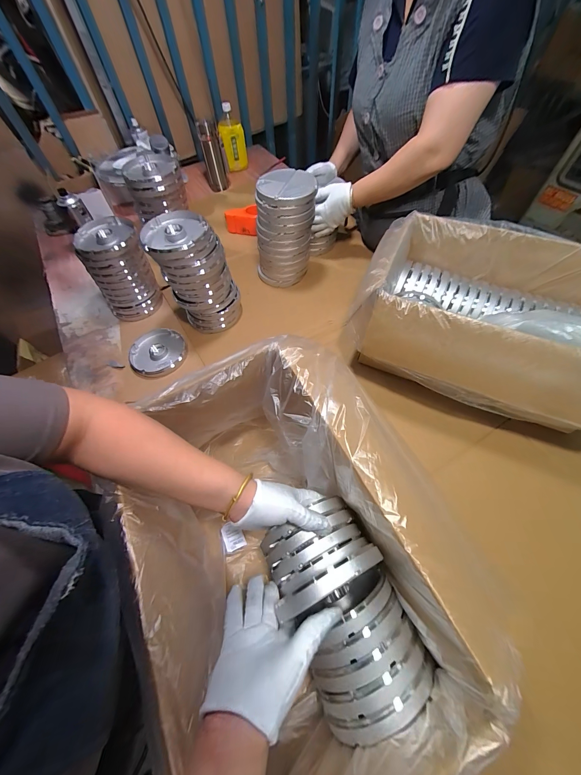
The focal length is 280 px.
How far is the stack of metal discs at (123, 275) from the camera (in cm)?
72.4
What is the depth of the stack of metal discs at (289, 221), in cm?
72.8
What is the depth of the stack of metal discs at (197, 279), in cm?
65.8
